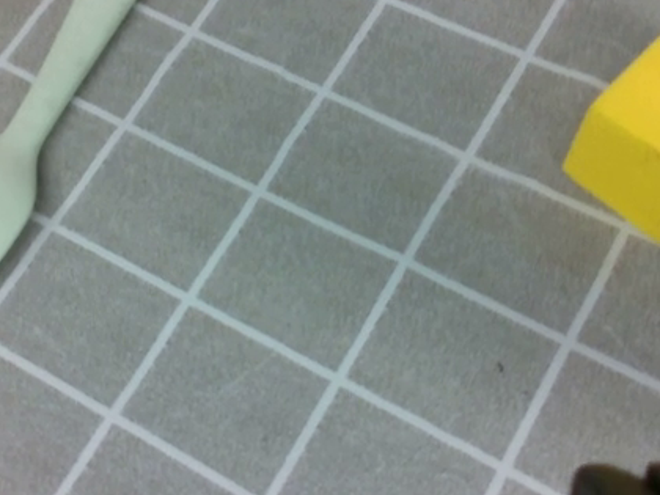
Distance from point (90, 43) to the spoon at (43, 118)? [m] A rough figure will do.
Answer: 0.03 metres
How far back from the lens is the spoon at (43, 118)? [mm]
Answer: 288 millimetres
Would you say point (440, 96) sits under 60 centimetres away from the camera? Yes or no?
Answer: yes
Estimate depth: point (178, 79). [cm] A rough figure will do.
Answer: 30 centimetres
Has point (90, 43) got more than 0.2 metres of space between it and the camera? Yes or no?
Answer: yes
